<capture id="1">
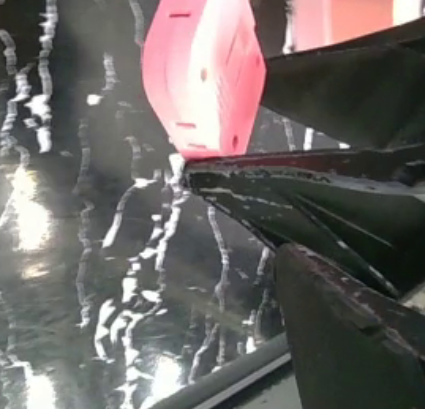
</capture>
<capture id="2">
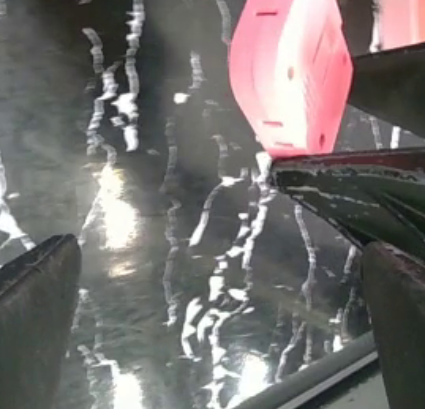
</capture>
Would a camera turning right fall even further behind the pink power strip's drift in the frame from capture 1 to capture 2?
no
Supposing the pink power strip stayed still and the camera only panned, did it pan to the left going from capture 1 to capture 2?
yes
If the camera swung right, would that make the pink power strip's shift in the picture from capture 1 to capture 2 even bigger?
no
